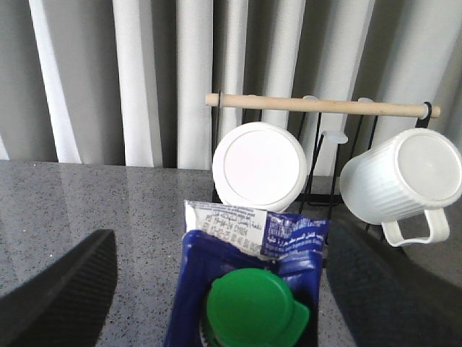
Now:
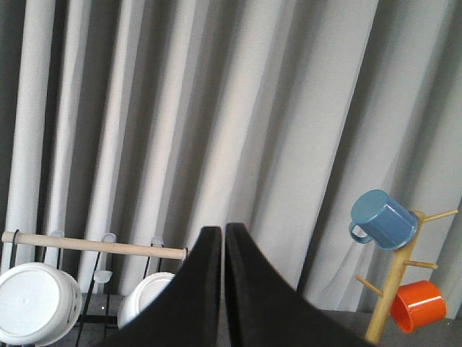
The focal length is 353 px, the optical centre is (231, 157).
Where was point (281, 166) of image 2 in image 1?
out of view
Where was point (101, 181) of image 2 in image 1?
[286, 34]
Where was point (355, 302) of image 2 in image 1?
out of view
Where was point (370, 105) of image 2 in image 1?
out of view
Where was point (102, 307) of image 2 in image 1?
hidden
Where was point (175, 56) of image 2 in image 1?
out of view
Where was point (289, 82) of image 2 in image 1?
out of view
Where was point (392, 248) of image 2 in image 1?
out of view
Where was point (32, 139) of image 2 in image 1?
out of view
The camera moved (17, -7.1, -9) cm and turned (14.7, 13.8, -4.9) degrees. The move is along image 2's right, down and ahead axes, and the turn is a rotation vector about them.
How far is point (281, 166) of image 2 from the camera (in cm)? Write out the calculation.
Same point in image 1: out of view, so can't triangulate
Depth ≈ 66.6 cm
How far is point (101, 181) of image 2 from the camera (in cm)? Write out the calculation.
Same point in image 1: (286, 34)
Lens distortion: small
Corrected for the turn = (286, 34) rotated by (-14.7, -13.8, 4.9) degrees = (205, 131)
Shift in x = 205 − 101 = 104 px
Pixels from centre = 205 − 231 = -26 px
Depth = (focal length × move right − pixels from centre × move ahead) ÷ shift = (353 × 17 − (-26) × (-9)) ÷ 104 = (6001 − 234) ÷ 104 = 5767 ÷ 104 = 55.5 cm
